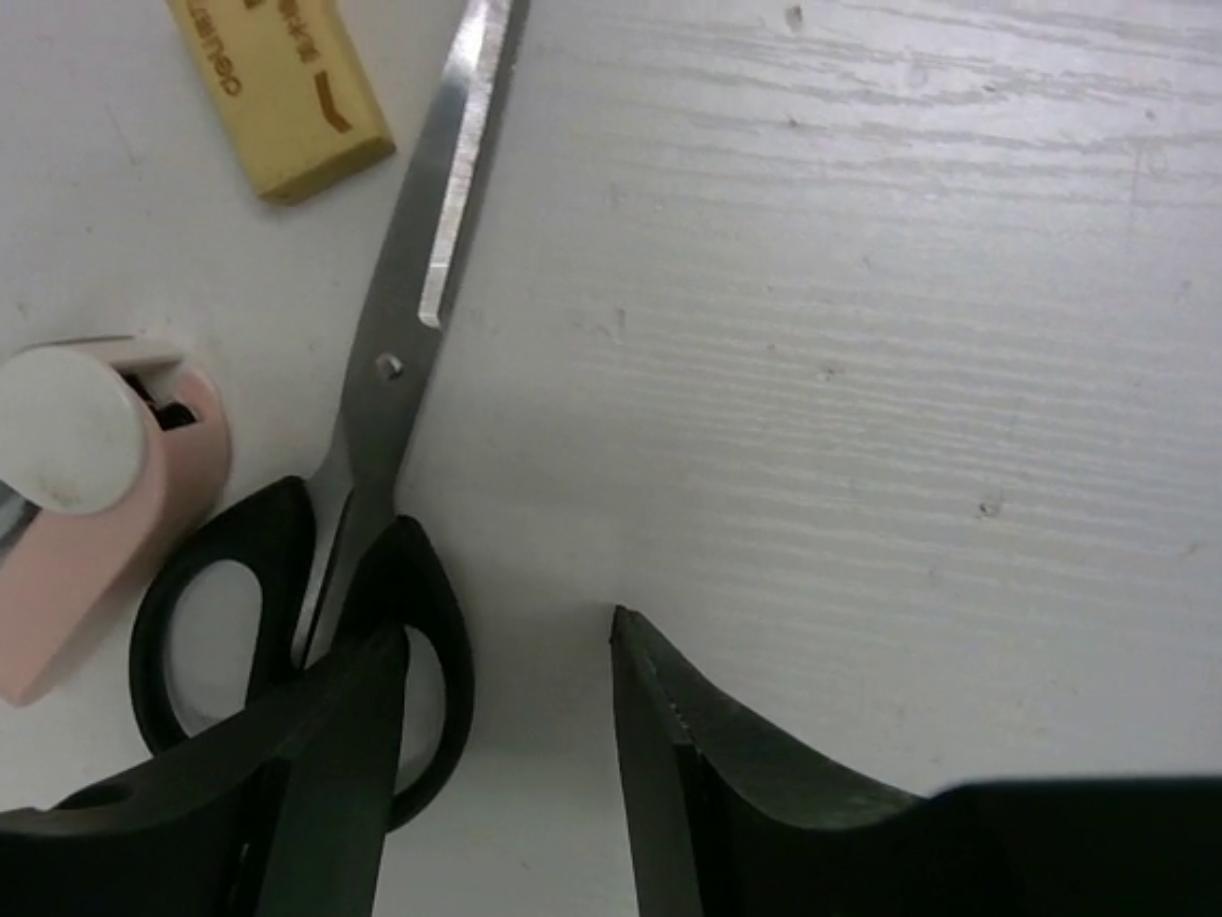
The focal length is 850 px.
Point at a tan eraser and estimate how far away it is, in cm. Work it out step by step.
Position in the image: (278, 63)
Endpoints: (218, 109), (353, 47)
Apparent span = sqrt((353 - 218)^2 + (109 - 47)^2) = 149 px
True span ≈ 2.2 cm
Depth = focal length * true span / apparent span = 850 * 2.2 / 149 = 12.6 cm
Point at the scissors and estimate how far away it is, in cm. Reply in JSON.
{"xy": [377, 575], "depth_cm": 14.9}
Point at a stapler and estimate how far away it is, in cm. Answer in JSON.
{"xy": [63, 483], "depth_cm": 12.9}
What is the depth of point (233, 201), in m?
0.141
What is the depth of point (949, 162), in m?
0.126
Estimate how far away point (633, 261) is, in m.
0.135
